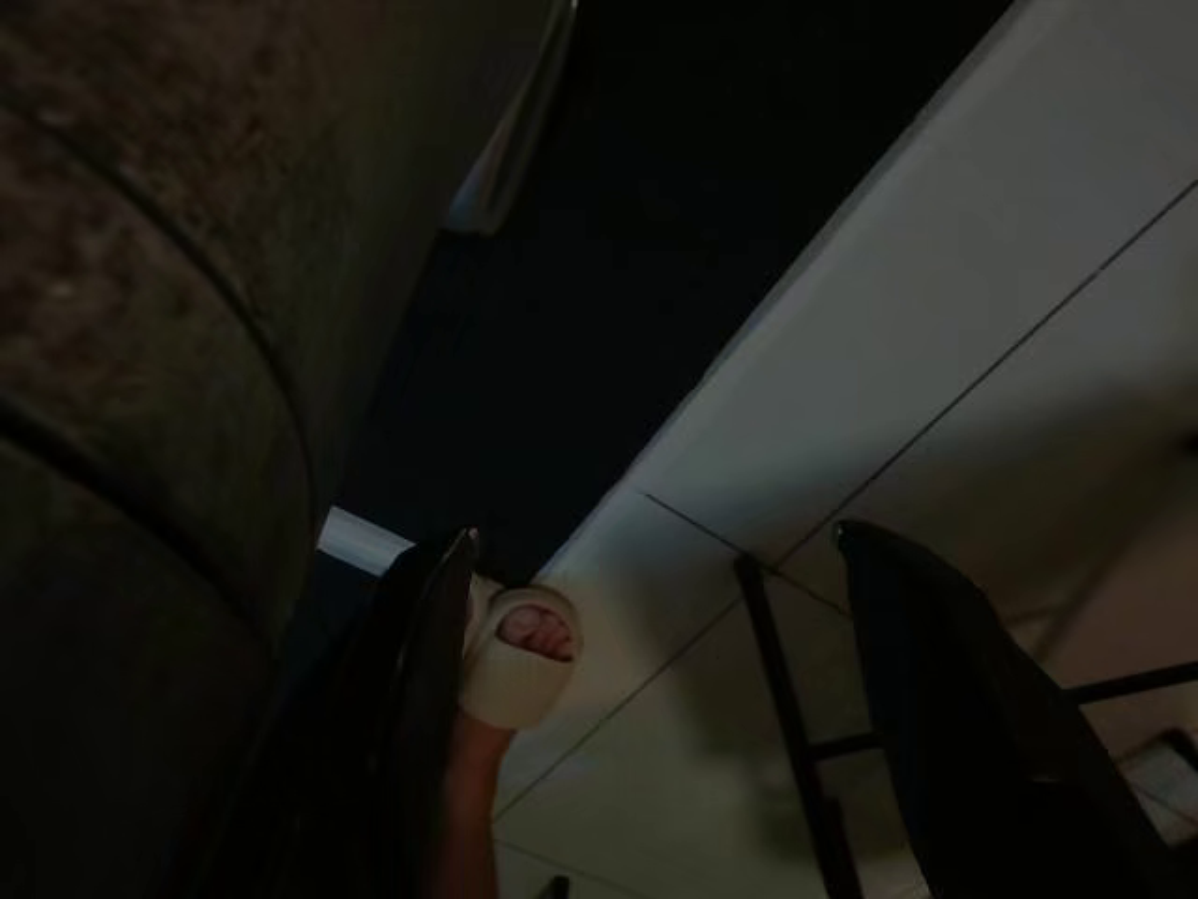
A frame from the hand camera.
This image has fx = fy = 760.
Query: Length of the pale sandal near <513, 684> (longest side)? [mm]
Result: Approximately 134 millimetres.
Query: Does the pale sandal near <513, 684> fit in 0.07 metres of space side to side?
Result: nope
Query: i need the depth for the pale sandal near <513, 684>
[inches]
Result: 26.8 inches or so.
